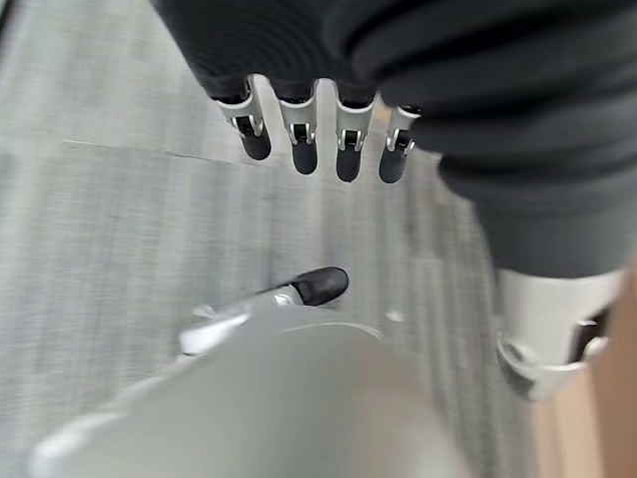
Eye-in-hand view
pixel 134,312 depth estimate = 559 millimeters.
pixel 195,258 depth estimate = 609 millimeters.
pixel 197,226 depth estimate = 628 millimeters.
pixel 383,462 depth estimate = 148 millimeters.
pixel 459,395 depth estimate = 651 millimeters.
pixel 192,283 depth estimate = 595 millimeters.
